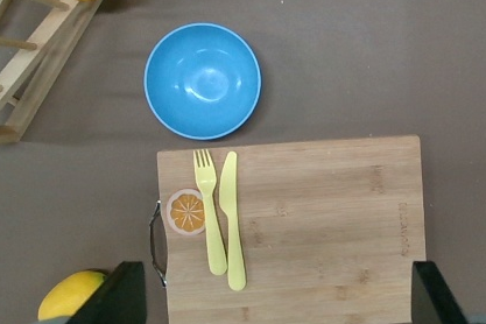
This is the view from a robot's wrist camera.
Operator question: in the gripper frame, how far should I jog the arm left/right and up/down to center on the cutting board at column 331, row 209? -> right 1.5 inches and down 4.3 inches
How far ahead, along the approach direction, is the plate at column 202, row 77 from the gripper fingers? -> ~16.1 inches
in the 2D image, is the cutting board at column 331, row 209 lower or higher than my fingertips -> higher
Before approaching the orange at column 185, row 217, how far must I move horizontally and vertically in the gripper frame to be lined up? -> left 5.6 inches and down 4.7 inches
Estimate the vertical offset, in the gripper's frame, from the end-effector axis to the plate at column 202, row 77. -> up 2.2 inches
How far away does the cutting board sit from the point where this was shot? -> ~22.3 inches
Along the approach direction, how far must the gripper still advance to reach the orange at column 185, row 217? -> ~15.3 inches
